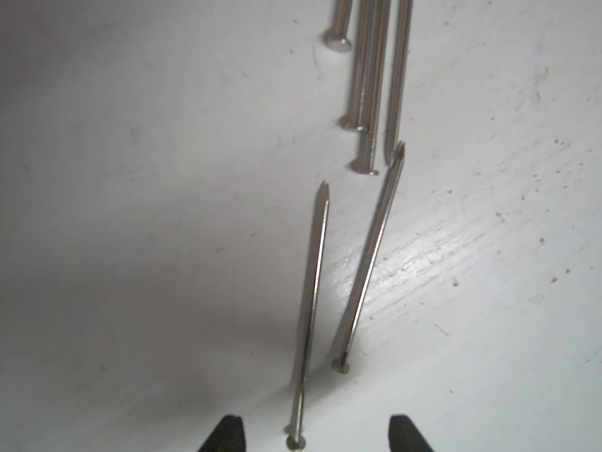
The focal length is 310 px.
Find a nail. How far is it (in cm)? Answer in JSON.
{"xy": [390, 181], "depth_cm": 10.1}
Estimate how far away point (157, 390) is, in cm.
10.4
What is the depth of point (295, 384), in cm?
11.3
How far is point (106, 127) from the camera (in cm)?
8.5
